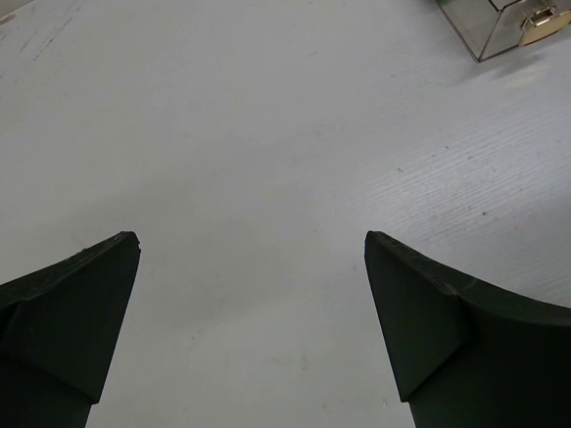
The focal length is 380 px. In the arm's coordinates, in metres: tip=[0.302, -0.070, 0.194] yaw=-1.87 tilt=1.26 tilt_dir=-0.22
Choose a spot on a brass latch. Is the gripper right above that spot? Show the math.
Brass latch: pixel (545, 23)
Going straight down, the gripper lands at: (309, 293)
Gap right in the image ≈ 0.199 m
Gap up in the image ≈ 0.193 m
Image right, in the arm's axes = (cos(yaw), sin(yaw)) = (cos(-1.87), sin(-1.87)) = (-0.295, -0.956)
Image up, in the arm's axes = (-sin(yaw), cos(yaw)) = (0.956, -0.295)
Move = gap right · image right + gap up · image up = 0.199 · (-0.295, -0.956) + 0.193 · (0.956, -0.295) = (0.126, -0.247) m
New position = tip + move = (0.302, -0.070) + (0.126, -0.247) = (0.428, -0.317) m
Length of the move = √(0.126² + (-0.247)²) = 0.277 m
Lined up (within 0.02 m)? 0.277 ≥ 0.02, so no
